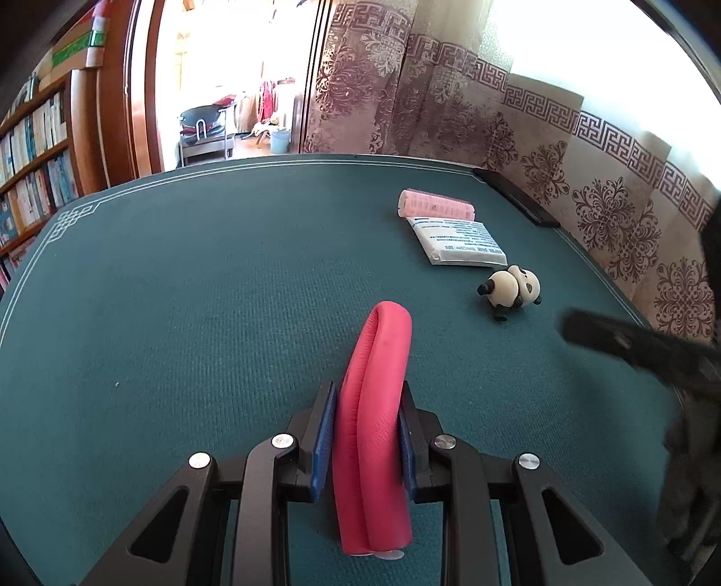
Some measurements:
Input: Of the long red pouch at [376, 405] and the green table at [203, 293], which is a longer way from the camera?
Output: The green table is farther.
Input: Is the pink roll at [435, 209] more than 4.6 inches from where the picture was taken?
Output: Yes
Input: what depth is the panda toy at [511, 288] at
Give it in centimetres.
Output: The panda toy at [511, 288] sits about 17.6 centimetres away.
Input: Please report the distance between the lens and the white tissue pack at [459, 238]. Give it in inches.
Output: Maybe 8.3 inches.
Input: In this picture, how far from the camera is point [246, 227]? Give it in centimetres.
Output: It's roughly 20.3 centimetres from the lens.
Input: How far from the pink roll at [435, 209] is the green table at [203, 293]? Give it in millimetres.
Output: It comes to 200 millimetres.
